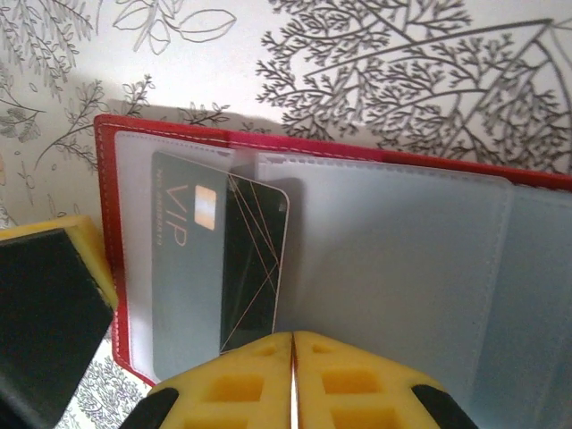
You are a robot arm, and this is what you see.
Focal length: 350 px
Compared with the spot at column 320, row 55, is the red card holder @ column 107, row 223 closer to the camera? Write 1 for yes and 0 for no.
0
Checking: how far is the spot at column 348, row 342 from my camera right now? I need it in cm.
9cm
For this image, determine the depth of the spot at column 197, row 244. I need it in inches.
4in
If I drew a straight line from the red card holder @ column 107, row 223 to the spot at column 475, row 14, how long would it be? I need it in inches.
5in
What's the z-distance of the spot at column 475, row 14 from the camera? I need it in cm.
7cm
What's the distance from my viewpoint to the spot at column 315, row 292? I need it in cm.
10cm
